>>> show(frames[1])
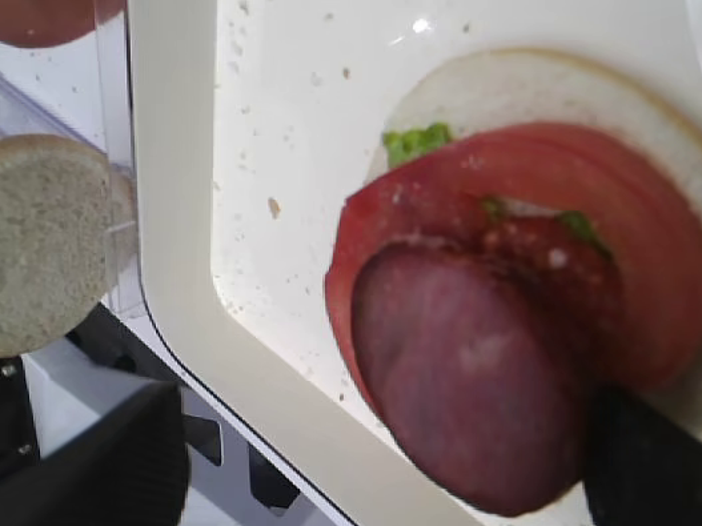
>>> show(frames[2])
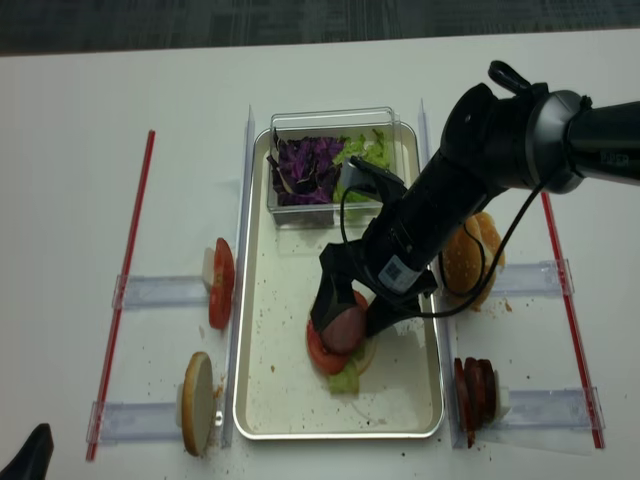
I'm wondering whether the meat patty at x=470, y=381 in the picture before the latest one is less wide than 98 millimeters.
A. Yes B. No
A
